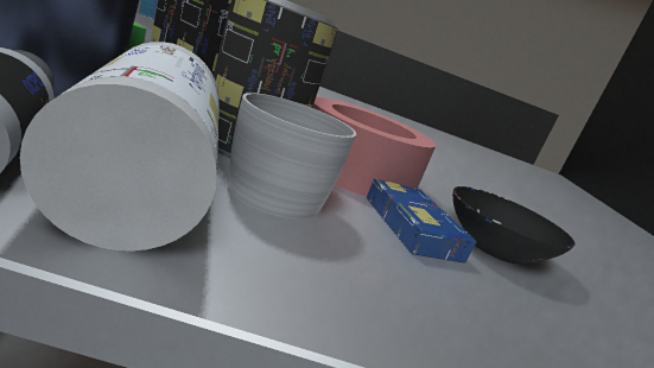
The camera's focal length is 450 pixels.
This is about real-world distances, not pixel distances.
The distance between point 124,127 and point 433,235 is 17.7 cm.
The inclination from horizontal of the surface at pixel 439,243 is 90°.
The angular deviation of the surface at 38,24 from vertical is 4°.
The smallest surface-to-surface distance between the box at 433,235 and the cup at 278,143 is 4.4 cm.
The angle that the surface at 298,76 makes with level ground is 90°.
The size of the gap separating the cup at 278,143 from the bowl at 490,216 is 9.1 cm.
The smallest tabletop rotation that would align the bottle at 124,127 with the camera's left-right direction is 78°.
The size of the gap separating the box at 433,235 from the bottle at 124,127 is 11.8 cm.
